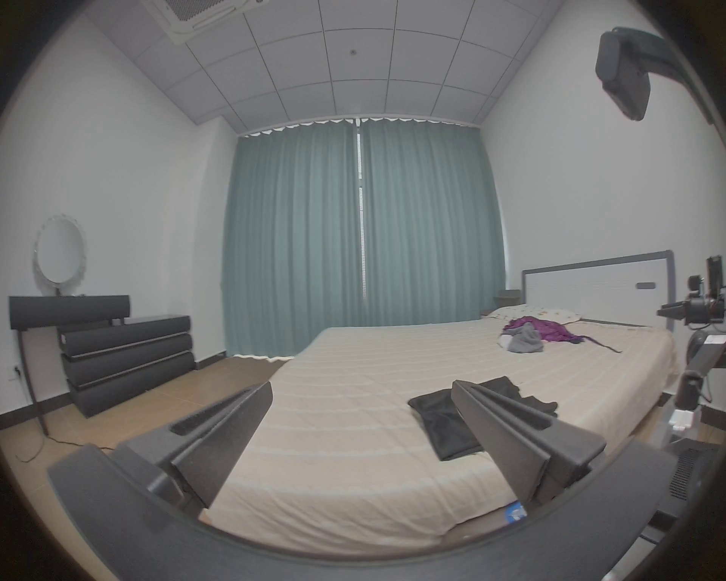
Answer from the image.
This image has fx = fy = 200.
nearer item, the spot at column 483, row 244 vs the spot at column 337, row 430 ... spot at column 337, row 430
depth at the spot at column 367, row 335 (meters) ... 1.4
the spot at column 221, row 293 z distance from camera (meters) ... 2.0
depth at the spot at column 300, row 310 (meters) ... 2.0
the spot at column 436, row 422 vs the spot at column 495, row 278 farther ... spot at column 495, row 278
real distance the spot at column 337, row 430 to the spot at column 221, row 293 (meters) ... 2.3
